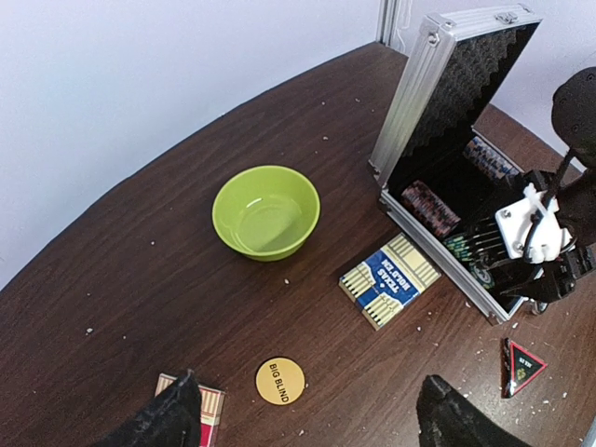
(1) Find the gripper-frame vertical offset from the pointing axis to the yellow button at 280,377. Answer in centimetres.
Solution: 16.0 down
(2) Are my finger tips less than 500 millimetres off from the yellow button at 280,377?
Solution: Yes
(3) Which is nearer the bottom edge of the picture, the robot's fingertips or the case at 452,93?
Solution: The robot's fingertips
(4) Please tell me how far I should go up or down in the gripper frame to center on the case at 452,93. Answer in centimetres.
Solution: 10.4 up
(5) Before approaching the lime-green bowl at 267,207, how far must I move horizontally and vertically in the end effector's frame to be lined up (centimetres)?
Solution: 5.0 left and 3.9 down
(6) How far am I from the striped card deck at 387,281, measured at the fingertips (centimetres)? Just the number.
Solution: 23.5
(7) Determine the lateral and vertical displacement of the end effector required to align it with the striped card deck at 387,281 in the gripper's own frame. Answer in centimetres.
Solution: 8.1 right and 8.8 down
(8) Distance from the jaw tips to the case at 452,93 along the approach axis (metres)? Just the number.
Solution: 0.267
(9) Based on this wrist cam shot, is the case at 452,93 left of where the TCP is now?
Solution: No
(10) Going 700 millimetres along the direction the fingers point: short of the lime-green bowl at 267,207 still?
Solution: No
